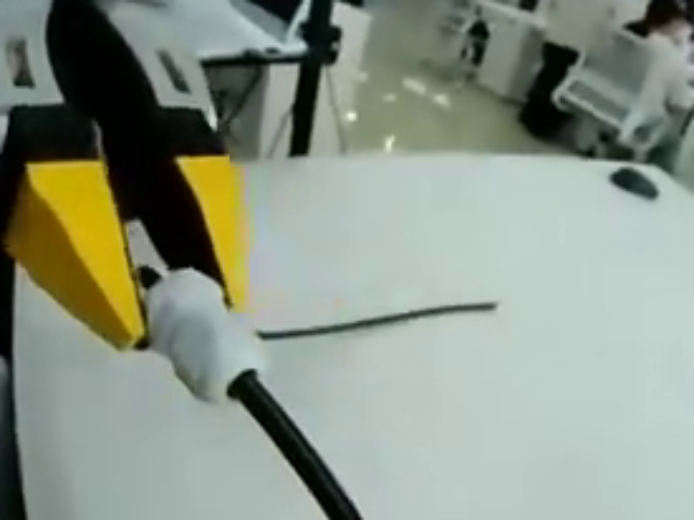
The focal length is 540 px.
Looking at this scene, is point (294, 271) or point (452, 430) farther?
point (294, 271)

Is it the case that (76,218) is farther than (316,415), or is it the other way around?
(316,415)

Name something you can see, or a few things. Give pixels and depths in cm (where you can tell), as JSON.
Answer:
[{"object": "cable", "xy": [331, 493]}, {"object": "gland", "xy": [193, 331], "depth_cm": 11.2}]

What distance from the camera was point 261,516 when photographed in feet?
0.914

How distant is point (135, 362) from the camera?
36.0 centimetres

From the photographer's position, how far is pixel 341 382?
1.238 feet

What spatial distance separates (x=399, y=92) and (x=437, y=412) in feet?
11.827

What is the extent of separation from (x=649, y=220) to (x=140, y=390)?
0.792 m

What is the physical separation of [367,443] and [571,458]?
0.509 ft

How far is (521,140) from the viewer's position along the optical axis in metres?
3.290

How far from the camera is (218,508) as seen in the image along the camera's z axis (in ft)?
0.909

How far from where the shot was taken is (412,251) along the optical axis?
1.786ft

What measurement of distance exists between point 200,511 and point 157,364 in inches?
4.83

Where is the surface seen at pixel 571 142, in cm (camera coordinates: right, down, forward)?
(142.2, -79.8, 318.6)

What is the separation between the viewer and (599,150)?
2.845 m

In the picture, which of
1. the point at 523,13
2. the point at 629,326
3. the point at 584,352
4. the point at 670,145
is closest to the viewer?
the point at 584,352

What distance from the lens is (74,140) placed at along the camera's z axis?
121 millimetres

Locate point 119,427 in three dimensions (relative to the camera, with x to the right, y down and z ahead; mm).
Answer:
(-148, 103, 311)
